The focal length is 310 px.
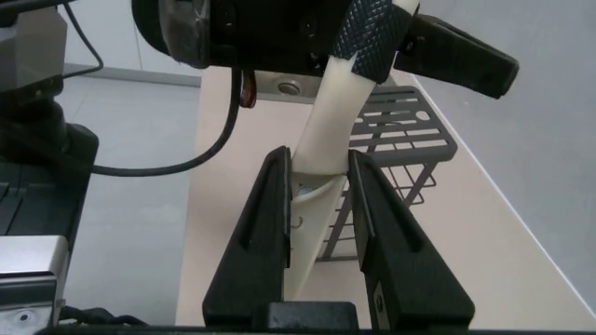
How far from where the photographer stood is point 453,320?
0.065 metres

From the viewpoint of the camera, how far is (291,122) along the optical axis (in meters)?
0.652

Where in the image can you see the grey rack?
(400,130)

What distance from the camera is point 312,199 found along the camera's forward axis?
112 mm

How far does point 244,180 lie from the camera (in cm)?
51.7

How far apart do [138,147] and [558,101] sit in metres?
1.758

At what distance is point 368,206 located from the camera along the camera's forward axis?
9.1cm

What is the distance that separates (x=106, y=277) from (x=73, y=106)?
3.978 ft

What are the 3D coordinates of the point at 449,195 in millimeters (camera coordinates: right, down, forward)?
(290, 54, 578)

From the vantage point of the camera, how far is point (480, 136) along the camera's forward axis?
0.650m

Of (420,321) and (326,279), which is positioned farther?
(326,279)

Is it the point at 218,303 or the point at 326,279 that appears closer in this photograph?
the point at 218,303

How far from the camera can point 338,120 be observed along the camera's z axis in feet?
0.342

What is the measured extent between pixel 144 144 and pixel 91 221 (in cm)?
51.4

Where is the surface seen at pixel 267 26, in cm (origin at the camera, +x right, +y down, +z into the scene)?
(-1.4, -7.0, 15.0)

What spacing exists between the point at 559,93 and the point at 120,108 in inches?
81.27

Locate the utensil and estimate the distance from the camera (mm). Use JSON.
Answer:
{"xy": [325, 130], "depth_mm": 106}

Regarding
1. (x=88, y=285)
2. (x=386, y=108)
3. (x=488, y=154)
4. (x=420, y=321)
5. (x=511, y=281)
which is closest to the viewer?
(x=420, y=321)

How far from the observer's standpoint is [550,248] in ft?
1.675
